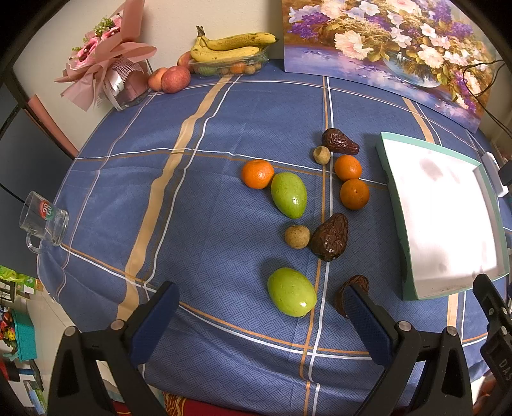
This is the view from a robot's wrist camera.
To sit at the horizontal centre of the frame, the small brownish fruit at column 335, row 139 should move left.
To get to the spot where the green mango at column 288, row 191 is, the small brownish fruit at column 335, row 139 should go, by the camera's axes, 67 mm to the left, 75 mm down and 26 mm back.
